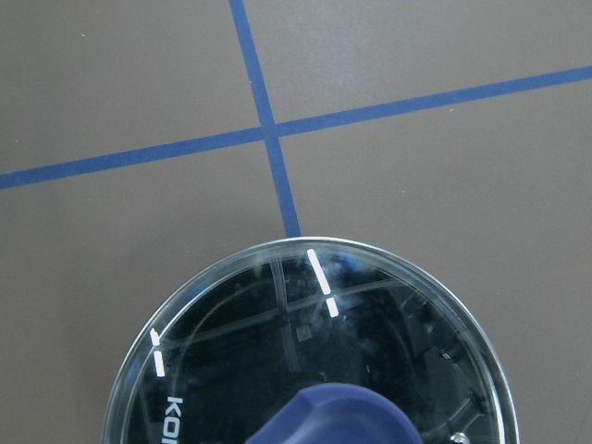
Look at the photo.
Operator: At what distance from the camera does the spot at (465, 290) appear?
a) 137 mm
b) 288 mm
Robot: b
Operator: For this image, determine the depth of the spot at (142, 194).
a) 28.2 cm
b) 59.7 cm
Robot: a
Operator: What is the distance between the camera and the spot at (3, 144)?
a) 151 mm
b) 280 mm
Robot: b
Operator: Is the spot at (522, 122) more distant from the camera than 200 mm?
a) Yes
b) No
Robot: a
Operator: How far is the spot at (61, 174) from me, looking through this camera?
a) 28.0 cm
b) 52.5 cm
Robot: a
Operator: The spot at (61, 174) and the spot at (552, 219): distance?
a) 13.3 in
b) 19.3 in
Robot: a
